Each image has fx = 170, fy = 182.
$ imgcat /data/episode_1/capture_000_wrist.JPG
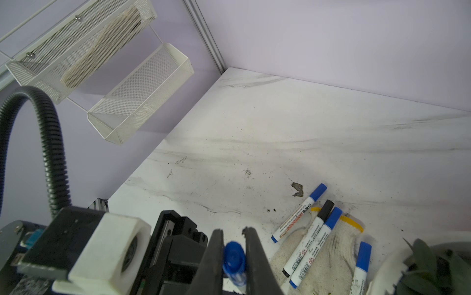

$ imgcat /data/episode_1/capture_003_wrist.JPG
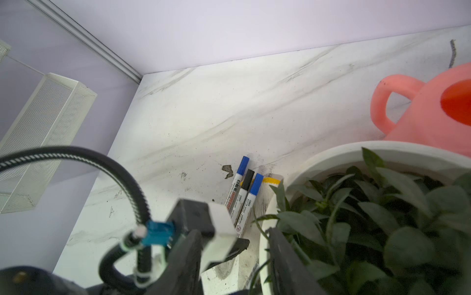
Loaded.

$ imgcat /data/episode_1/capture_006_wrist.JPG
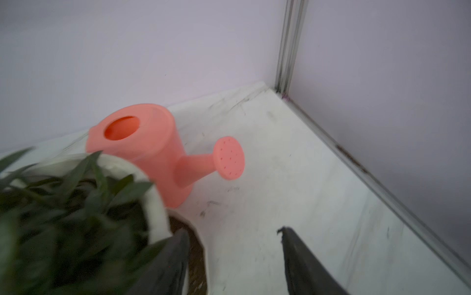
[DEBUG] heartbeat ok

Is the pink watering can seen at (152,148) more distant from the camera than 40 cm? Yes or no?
no
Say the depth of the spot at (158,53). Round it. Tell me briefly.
Around 33 cm.
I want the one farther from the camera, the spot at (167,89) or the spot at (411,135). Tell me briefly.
The spot at (167,89) is farther.
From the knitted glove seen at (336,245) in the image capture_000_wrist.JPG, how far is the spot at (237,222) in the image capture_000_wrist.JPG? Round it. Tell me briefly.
Around 18 cm, point to point.
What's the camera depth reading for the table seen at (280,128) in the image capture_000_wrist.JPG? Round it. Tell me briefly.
44 cm, roughly.
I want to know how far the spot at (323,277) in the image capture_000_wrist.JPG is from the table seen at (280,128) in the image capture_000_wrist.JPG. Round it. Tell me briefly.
30 cm
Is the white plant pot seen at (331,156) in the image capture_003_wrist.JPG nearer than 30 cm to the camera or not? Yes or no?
yes
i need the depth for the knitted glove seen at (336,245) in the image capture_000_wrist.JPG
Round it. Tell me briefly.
It's roughly 26 cm from the lens.
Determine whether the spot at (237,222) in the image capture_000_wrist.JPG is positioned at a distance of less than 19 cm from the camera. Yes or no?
no
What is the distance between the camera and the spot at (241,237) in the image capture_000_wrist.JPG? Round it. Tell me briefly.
It's 34 cm away.
